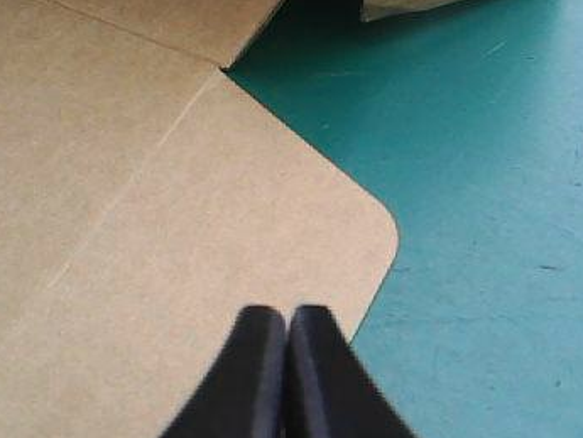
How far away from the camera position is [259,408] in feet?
0.300

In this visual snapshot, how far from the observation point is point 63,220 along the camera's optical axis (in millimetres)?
295

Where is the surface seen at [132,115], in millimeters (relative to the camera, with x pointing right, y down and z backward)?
(-61, -39, -316)

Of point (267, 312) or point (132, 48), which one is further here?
point (132, 48)

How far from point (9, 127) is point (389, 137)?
14.5 centimetres

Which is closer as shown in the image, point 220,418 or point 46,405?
point 220,418

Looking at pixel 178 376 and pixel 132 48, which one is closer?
pixel 178 376

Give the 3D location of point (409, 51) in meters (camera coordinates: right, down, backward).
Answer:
(0.047, -0.066, -0.325)

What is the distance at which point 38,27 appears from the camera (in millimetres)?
341

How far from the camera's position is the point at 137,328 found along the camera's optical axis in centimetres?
27.4

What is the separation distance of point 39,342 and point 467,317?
0.137 meters

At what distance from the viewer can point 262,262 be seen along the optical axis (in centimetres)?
28.4

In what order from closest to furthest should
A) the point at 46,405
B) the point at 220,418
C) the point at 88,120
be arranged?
the point at 220,418 < the point at 46,405 < the point at 88,120

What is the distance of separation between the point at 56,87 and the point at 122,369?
12.1 centimetres

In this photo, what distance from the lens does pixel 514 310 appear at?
27.1 cm

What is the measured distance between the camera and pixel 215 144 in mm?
308

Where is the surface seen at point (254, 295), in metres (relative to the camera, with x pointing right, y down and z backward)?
(-0.012, 0.025, -0.278)

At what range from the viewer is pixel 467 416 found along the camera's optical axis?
0.839ft

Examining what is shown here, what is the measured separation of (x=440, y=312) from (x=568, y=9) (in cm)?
14.2

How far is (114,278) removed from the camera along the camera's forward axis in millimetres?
283

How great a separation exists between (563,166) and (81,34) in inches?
7.68

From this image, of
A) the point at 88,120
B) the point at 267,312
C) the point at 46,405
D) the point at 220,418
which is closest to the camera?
the point at 220,418

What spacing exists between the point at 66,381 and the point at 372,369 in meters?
0.096
